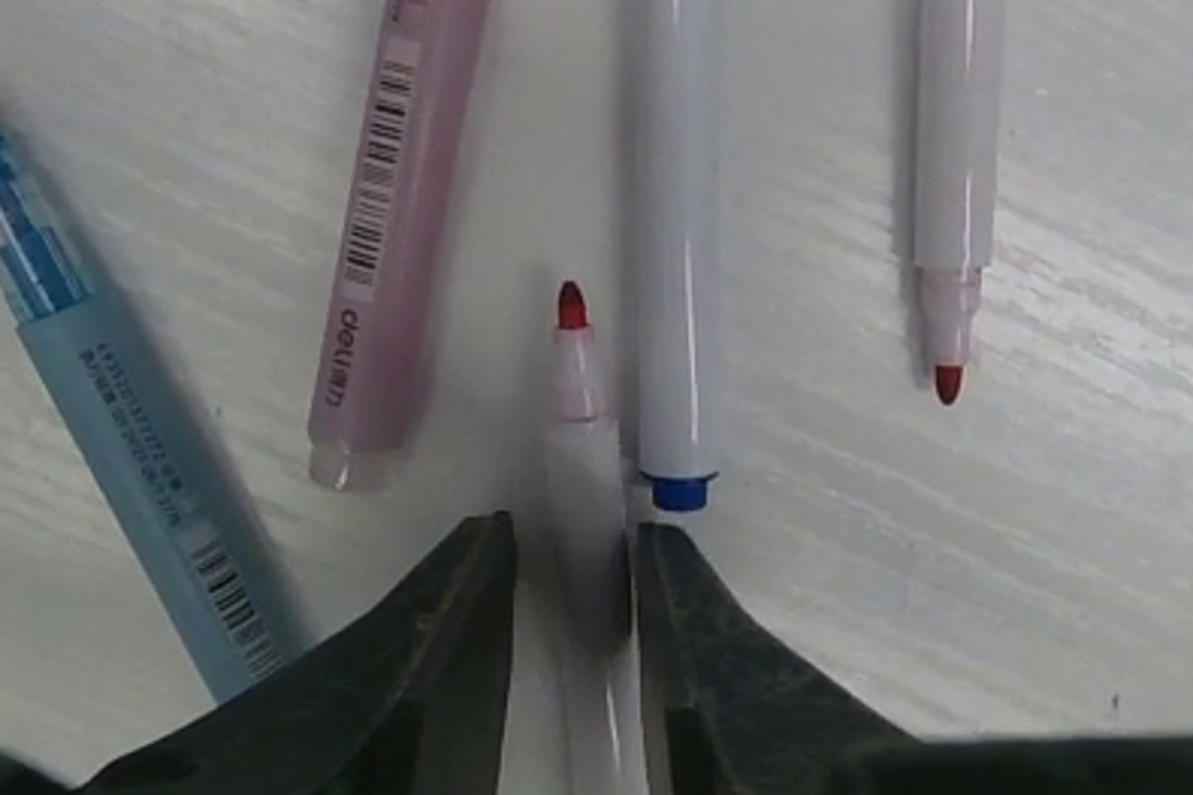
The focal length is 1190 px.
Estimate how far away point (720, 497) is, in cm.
15.1
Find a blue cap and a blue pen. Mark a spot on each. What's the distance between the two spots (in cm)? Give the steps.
Blue cap: pixel (681, 494), depth: about 14.4 cm
Blue pen: pixel (191, 530), depth: about 14.0 cm
Offset in the image plane: about 5.8 cm
Depth offset = 14.4 - 14.0 = 0.4 cm
Straight-line distance = sqrt(offset in the image plane^2 + depth offset^2) = sqrt(5.8^2 + 0.4^2) = 5.8 cm
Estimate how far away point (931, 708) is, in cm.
16.2
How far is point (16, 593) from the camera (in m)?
0.148
